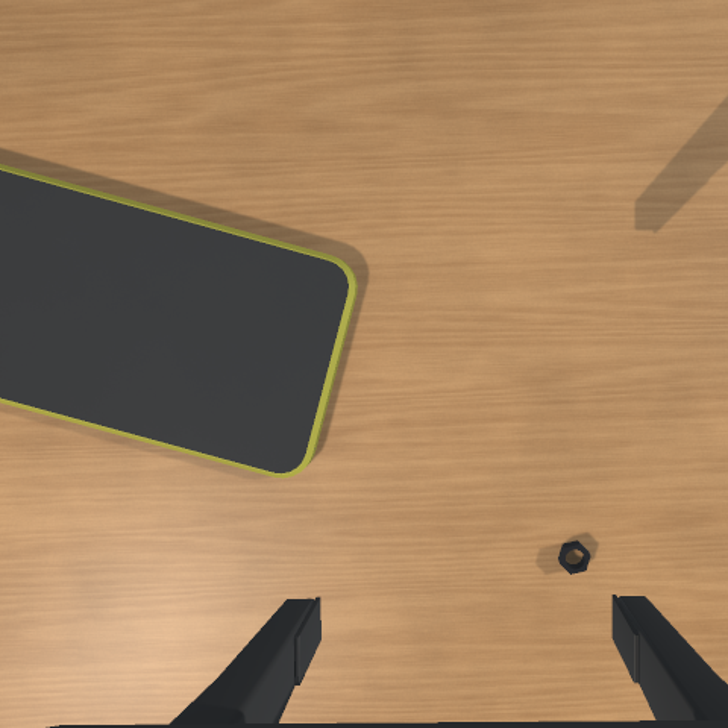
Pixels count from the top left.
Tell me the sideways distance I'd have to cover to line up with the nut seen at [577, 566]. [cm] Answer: right 3.9 centimeters
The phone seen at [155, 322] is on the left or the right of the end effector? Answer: left
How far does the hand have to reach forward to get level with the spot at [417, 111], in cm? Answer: 11.8 centimeters
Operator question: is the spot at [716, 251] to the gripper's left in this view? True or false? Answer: false
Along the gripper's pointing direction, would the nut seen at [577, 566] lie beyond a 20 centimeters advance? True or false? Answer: false
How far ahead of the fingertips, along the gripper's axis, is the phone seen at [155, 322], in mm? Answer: 113 millimeters
